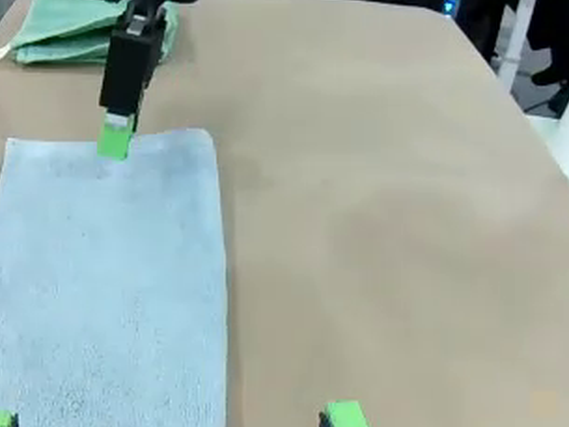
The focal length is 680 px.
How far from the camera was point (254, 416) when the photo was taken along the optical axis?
364 millimetres

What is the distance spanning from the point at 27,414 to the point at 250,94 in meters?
0.41

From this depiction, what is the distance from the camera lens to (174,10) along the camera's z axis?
32.45 inches

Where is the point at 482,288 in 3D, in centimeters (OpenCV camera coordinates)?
(14.5, 5.2, 47.8)

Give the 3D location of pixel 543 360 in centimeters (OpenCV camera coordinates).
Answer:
(17.7, 9.5, 42.8)

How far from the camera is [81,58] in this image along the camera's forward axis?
678 millimetres

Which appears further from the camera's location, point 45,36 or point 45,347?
point 45,36

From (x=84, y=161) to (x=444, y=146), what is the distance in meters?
0.33

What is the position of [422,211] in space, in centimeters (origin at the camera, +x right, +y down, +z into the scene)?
(11.2, -0.2, 54.1)

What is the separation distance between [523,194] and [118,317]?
37.2 centimetres

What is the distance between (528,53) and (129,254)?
273.5cm

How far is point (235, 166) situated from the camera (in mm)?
557

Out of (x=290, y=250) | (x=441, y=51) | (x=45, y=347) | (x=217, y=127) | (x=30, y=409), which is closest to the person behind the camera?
(x=30, y=409)

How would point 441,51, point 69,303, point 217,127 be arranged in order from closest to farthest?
point 69,303
point 217,127
point 441,51

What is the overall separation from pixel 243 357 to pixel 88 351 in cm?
9.2

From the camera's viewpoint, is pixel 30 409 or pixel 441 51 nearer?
pixel 30 409

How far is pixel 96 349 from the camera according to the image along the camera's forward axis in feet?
1.26

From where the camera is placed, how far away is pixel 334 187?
0.55 meters

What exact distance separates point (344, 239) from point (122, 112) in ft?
0.61

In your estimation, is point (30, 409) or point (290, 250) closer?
point (30, 409)

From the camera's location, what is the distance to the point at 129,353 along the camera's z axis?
0.39 meters

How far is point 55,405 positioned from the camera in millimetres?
346

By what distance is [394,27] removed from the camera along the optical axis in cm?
86.1
